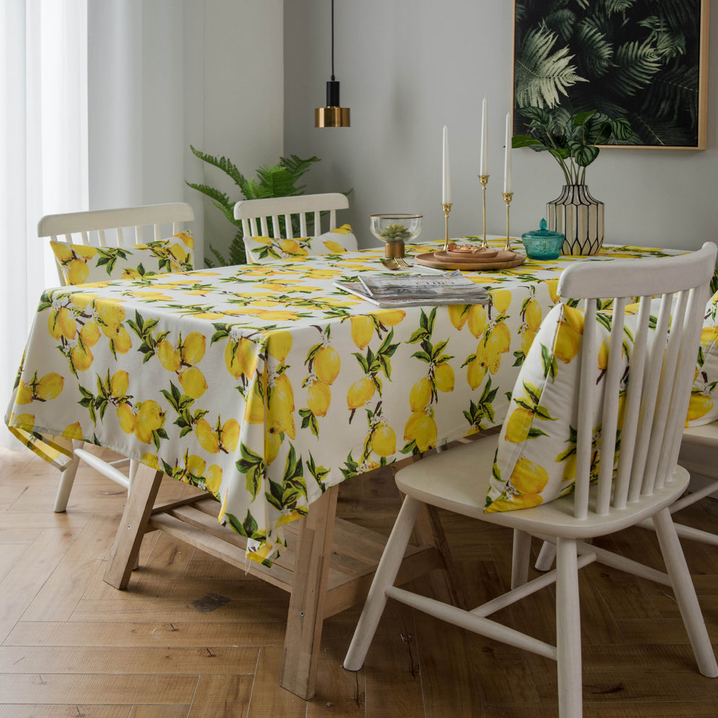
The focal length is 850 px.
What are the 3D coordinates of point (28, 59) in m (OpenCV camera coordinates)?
(-1.15, -1.04, 2.95)

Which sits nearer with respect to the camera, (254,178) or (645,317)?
(645,317)

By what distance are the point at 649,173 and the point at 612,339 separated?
1.56 meters

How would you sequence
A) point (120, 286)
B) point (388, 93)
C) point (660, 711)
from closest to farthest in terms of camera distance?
point (660, 711) < point (120, 286) < point (388, 93)

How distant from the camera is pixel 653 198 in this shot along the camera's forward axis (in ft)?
8.78

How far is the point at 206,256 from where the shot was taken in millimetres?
3737

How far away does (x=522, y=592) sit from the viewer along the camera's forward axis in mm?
1634

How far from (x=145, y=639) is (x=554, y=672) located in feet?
2.87

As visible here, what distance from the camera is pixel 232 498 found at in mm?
1402

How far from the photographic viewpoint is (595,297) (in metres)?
1.28

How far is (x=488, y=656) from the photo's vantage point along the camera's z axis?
70.4 inches

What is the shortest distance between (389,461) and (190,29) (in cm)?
258

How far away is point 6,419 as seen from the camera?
2.02 m

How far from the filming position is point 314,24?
3.68 metres

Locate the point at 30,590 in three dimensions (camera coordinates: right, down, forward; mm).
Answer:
(-795, 559, 2048)

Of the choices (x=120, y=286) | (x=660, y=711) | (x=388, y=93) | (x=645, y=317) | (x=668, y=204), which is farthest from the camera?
(x=388, y=93)

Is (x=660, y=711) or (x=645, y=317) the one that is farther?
(x=660, y=711)

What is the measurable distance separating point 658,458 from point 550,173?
1.66 m

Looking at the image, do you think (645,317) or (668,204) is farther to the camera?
(668,204)

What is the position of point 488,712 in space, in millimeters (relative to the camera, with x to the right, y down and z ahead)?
(245, 669, 1603)

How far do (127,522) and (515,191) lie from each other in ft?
5.82

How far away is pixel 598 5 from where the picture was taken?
8.80 feet

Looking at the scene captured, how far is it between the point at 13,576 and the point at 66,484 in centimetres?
39
